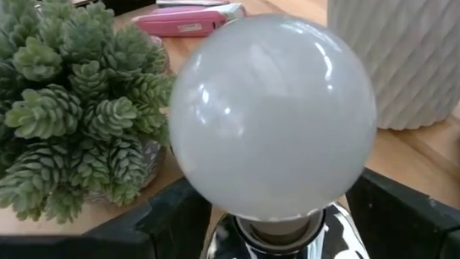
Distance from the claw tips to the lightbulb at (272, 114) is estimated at 5.3 centimetres.
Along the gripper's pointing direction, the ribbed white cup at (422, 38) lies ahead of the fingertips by 7.8 centimetres.
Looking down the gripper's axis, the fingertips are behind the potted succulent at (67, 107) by 2.7 centimetres.
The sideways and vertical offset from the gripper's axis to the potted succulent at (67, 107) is 9.9 centimetres left and 2.1 centimetres up.
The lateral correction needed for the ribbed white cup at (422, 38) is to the right.
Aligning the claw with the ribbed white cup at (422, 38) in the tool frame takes 8.8 centimetres right and 5.0 centimetres up.
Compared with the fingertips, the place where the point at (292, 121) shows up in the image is higher.
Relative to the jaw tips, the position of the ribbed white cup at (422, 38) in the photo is higher.
